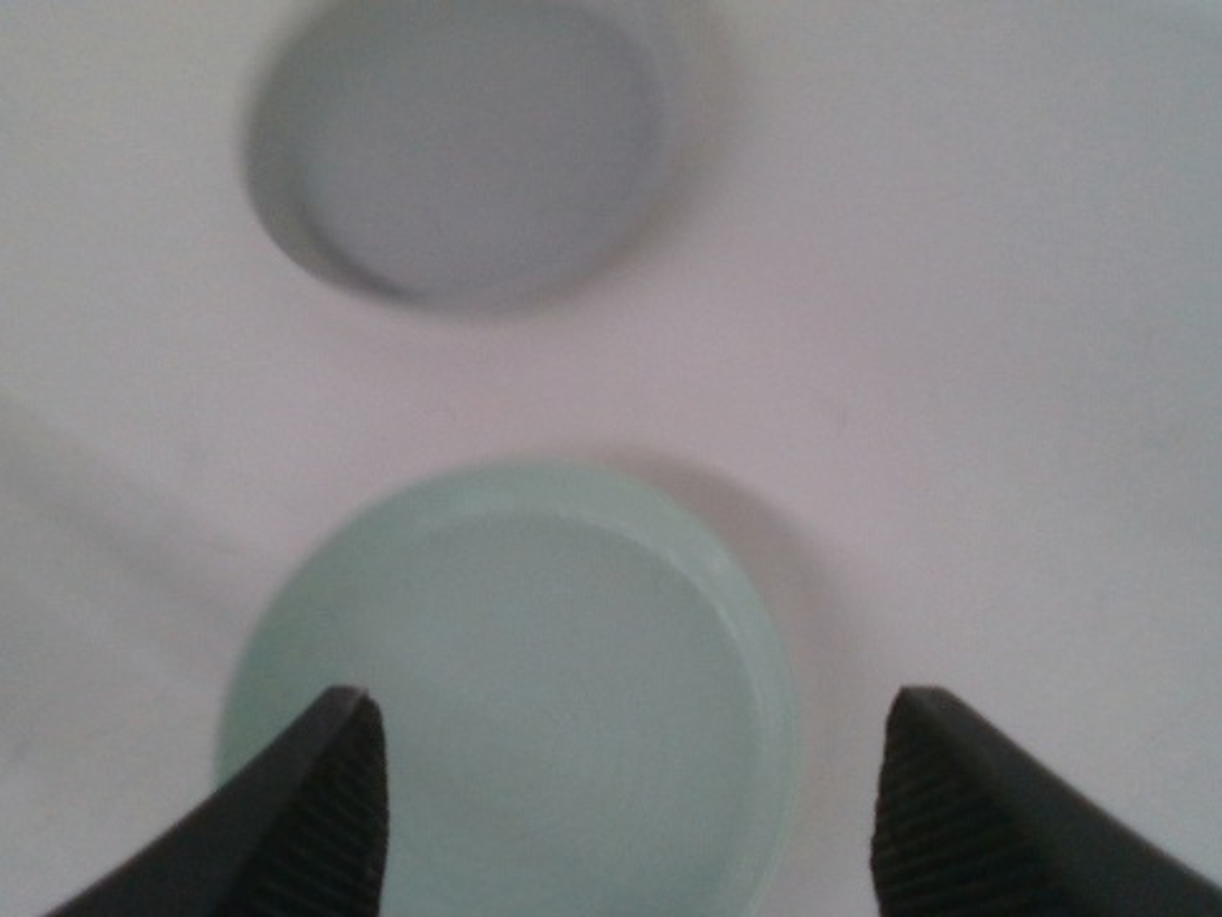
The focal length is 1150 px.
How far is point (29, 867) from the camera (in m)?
0.384
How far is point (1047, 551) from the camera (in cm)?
36.4
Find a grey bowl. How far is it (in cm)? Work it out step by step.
Pixel: (464, 146)
Edges: (243, 157), (686, 157)
Span in the image = 686 - 243 = 443 px
True span ≈ 19.0 cm
Depth = focal length · true span / span in the image = 1150 · 19.0 / 443 = 49.3 cm
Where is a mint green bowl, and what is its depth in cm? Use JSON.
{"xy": [520, 689], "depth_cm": 37.3}
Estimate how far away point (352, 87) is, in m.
0.506
